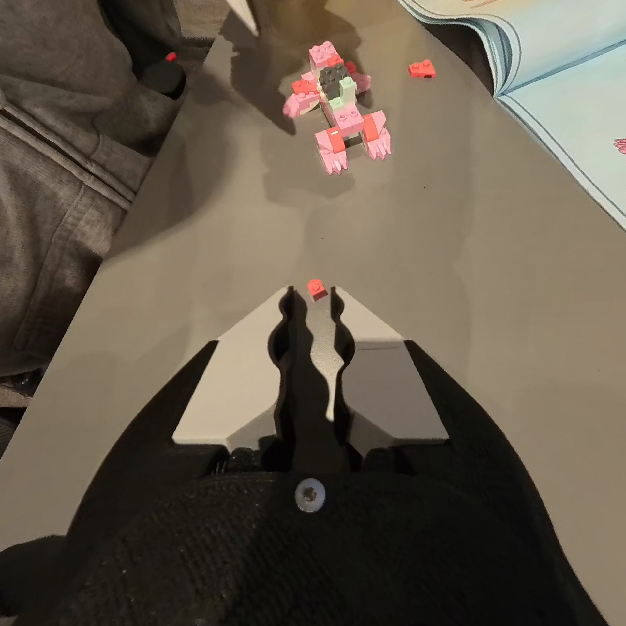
Input: Work out how far the point at (232, 34) is from the camera's viewpoint.
Output: Looks like 24.7cm.
Input: From this vantage point, how far off is the point at (444, 208)?
Output: The camera is 16.4cm from the point at (444, 208).
Input: Is the point at (565, 290) less than 30cm from the camera?
Output: Yep
Input: Could you work out the distance between the point at (444, 208) and the point at (274, 209)?
Output: Close to 11.0cm.
Input: What's the distance from my viewpoint to the point at (559, 289)?
Output: Close to 14.0cm.
Input: The point at (274, 209): less than 30cm from camera?
Output: Yep
Input: Is the gap between the camera and the point at (329, 229) smaller than 8cm?
Output: Nope
Input: Please report the distance between the lens and the point at (129, 0).
Output: The camera is 21.6cm from the point at (129, 0).
